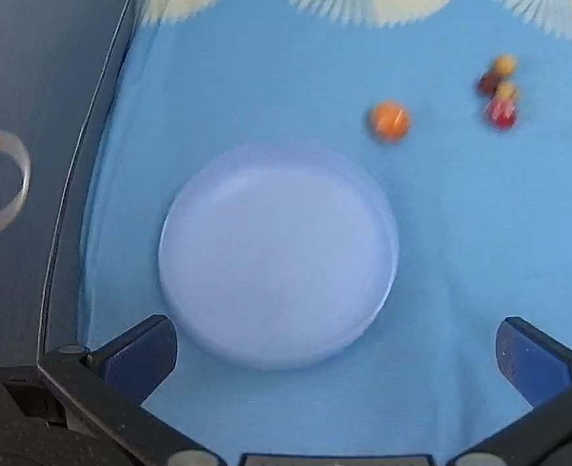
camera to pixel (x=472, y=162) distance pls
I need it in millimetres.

468 millimetres

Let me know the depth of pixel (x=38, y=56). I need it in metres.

0.385 metres

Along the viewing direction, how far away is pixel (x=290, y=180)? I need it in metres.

0.454 metres

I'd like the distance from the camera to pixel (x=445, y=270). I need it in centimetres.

41.8 centimetres

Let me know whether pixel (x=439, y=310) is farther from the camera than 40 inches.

no

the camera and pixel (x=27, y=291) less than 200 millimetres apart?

no

